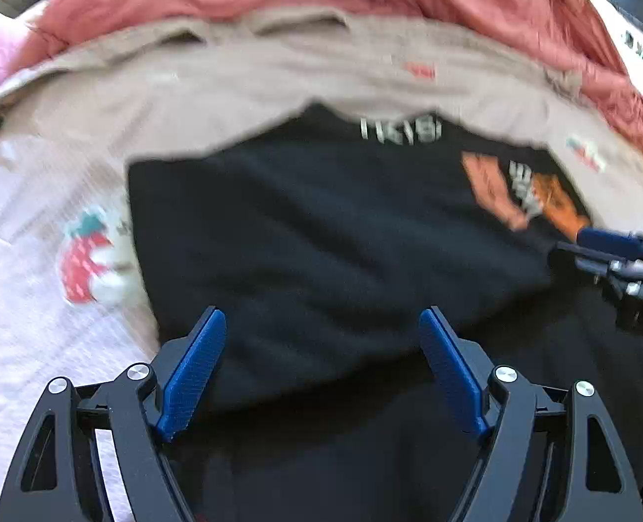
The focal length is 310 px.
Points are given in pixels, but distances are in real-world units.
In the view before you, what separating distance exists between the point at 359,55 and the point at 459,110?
147mm

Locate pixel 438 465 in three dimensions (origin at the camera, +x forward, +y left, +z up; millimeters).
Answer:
(106, -51, -92)

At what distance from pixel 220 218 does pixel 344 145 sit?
0.354 ft

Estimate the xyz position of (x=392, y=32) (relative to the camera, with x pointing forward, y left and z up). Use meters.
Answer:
(0.393, -0.120, 0.375)

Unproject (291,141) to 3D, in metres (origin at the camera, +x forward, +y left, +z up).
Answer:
(0.205, 0.021, 0.085)

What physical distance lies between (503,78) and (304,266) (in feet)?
1.77

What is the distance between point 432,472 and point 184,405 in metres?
0.10

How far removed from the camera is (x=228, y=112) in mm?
234

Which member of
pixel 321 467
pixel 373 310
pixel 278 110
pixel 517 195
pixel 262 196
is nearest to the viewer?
pixel 321 467

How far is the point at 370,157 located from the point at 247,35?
0.32 m

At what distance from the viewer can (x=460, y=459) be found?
10.8 centimetres

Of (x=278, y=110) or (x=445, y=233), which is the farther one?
(x=278, y=110)

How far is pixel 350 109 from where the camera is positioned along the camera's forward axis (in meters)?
0.25

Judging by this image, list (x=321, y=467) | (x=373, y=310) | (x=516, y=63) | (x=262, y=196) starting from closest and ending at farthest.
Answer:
(x=321, y=467)
(x=373, y=310)
(x=262, y=196)
(x=516, y=63)

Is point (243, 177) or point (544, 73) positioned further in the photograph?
point (544, 73)

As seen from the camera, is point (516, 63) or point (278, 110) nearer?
point (278, 110)

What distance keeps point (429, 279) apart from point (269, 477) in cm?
11.5

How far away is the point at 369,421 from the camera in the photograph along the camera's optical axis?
0.12 m

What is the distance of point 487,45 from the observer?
41.2 cm

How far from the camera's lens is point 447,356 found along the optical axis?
0.289ft

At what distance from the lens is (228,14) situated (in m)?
0.32

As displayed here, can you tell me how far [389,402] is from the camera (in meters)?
0.12

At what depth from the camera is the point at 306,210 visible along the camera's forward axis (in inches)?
5.95
